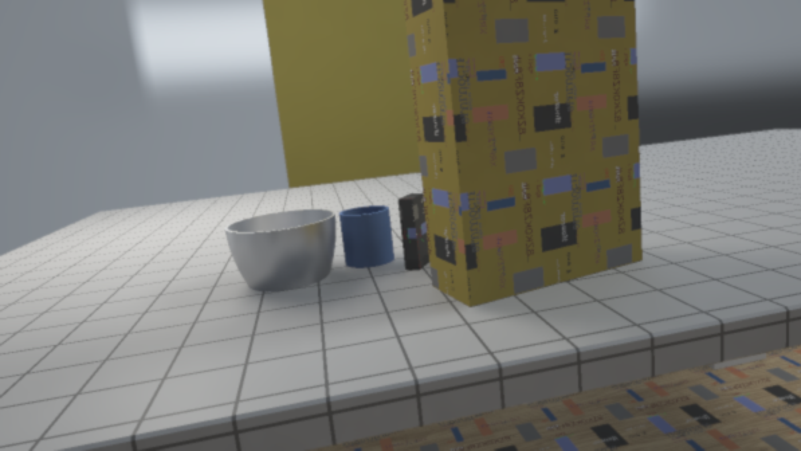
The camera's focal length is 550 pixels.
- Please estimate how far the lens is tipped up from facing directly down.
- approximately 78°
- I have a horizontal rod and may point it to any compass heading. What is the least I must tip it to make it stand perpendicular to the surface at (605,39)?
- approximately 0°
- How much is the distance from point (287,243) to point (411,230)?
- approximately 11.5 centimeters
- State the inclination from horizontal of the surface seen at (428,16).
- approximately 90°
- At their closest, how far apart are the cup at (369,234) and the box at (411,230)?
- approximately 2.8 centimeters
